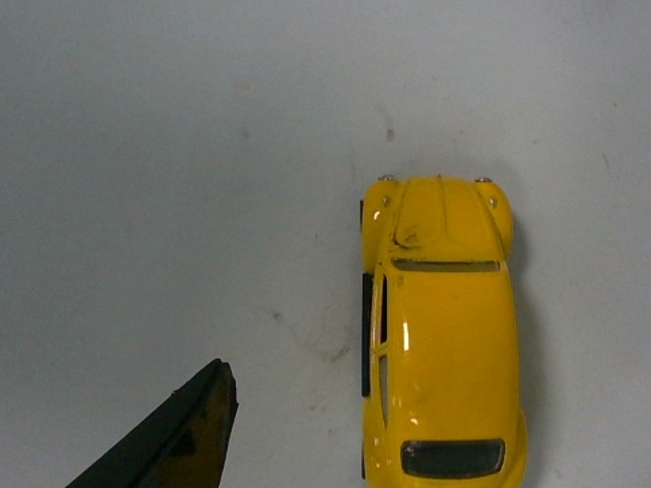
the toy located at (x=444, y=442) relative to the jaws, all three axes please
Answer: To get to the toy located at (x=444, y=442): 0.7 centimeters to the right, 3.8 centimeters down and 1.4 centimeters forward.
